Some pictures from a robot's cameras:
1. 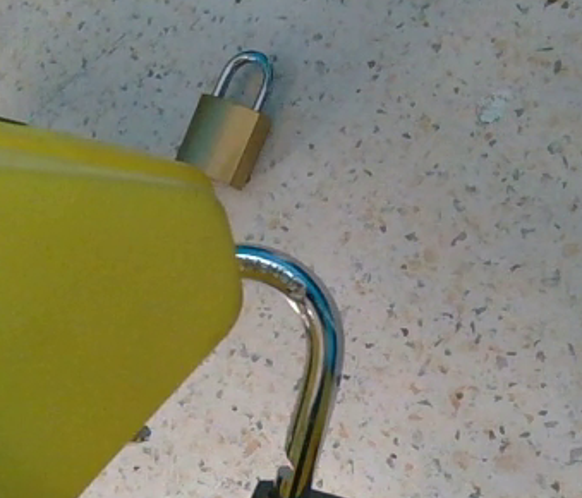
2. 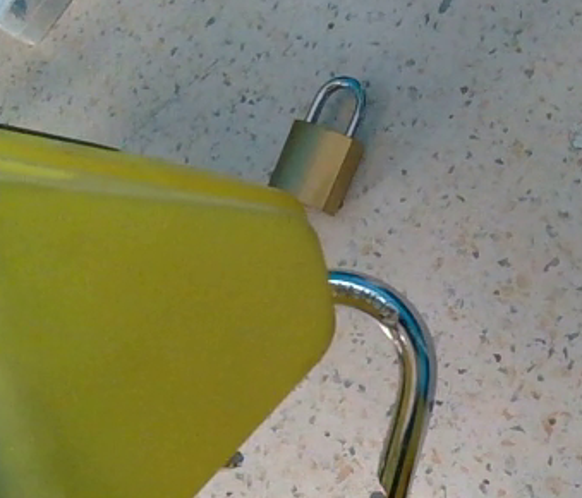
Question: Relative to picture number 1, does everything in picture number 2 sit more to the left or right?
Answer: Right

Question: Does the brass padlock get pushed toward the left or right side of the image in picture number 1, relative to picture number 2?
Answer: Left

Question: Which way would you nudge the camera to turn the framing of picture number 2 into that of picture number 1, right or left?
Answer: Right

